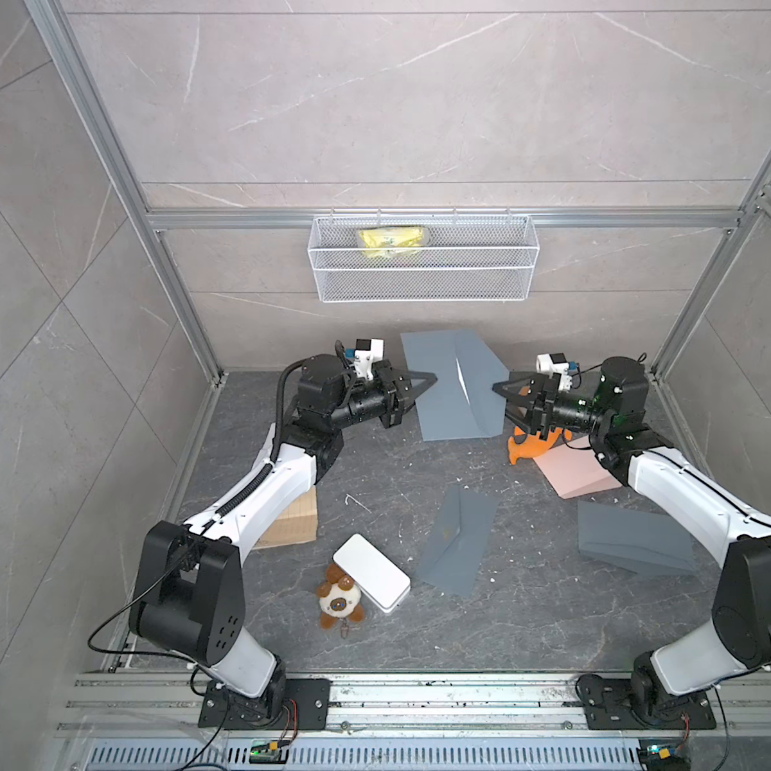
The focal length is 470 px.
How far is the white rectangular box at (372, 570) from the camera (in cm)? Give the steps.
Real size: about 15.5 cm
Edge pixels: (341, 540), (402, 601)
Size in pixels = sqrt((402 - 341)^2 + (601 - 540)^2) = 86 px
Depth = focal length * real size / size in pixels = 470 * 15.5 / 86 = 84.7 cm
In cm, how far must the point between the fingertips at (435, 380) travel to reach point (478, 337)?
11.8
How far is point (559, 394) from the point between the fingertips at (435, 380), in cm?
19.6
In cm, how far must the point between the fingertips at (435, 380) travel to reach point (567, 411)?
21.1
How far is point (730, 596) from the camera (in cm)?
46.9
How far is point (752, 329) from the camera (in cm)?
96.0
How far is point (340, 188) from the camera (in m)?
0.91
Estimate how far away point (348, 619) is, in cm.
83.0
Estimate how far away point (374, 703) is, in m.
0.77
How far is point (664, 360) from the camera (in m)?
1.22
